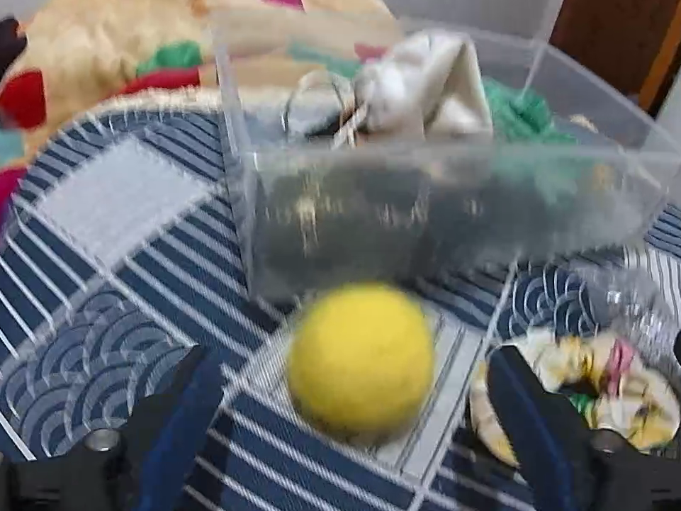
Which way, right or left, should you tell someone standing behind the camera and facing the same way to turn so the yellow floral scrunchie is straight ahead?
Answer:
Right.
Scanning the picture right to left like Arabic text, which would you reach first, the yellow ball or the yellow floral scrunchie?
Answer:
The yellow floral scrunchie.
